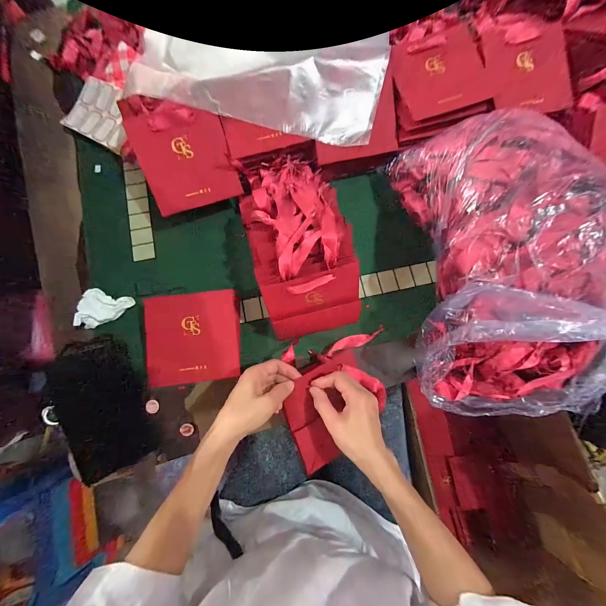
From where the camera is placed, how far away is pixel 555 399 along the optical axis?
372 mm

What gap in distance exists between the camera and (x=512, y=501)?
68.9 centimetres

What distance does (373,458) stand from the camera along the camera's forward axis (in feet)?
1.03

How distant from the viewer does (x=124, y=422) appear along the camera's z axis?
0.44 metres

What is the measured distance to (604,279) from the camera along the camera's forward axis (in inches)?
11.34

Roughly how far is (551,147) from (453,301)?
0.23 metres

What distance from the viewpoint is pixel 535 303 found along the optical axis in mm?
292

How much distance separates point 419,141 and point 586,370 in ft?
1.35

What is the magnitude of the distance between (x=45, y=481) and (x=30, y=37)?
39.56 inches

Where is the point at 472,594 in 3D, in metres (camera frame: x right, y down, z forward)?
(0.187, 0.321, 0.281)

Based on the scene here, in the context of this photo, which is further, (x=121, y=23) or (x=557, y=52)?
(x=121, y=23)

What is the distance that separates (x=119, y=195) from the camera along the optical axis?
478 mm

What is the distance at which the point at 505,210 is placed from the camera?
0.31 meters

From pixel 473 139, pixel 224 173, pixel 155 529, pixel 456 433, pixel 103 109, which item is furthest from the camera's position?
pixel 456 433

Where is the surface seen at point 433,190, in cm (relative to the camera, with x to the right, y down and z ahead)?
(20.7, -17.8, 40.6)

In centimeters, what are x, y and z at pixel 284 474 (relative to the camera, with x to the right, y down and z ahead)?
(-3.2, 29.7, 44.3)

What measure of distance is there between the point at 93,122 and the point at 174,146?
241 mm

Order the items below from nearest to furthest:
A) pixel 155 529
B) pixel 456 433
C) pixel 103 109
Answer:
pixel 155 529
pixel 103 109
pixel 456 433

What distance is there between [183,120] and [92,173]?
9.24 inches

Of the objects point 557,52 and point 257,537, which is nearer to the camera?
point 257,537

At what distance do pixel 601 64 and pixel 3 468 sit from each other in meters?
1.47

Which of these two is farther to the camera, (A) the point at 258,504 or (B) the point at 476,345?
(A) the point at 258,504

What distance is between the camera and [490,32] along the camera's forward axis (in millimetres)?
432
